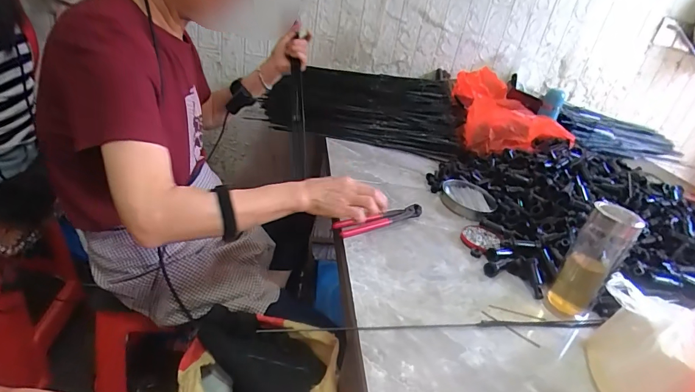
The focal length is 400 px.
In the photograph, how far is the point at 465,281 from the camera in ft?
2.11

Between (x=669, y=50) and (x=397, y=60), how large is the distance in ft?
3.57

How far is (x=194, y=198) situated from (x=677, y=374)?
2.061 ft

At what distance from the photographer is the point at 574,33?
1.51 m

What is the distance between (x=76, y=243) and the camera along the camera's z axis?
5.048 feet

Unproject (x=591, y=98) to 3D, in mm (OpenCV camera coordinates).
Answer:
(1031, -411, 1672)

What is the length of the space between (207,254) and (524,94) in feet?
4.14

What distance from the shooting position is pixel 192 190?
577 millimetres

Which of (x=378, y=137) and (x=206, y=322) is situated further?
(x=378, y=137)

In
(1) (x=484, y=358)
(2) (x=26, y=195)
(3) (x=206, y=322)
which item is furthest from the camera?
(2) (x=26, y=195)

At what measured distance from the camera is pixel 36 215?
1.08 meters

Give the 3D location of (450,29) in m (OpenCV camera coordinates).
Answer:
(0.365, -0.590, 1.403)

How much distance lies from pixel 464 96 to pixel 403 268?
91.0cm

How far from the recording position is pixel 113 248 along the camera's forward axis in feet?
2.41

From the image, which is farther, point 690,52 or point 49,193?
point 690,52

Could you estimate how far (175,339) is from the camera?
2.889 feet

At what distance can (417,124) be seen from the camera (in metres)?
1.21

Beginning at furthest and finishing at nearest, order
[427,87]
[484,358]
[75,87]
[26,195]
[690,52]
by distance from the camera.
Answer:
[690,52] → [427,87] → [26,195] → [75,87] → [484,358]

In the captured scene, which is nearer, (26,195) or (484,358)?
(484,358)

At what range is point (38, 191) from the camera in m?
1.00

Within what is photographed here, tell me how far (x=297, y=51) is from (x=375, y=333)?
719mm

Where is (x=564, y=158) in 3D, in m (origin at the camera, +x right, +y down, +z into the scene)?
(0.537, -0.093, 0.980)

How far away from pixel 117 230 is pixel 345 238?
0.42 meters
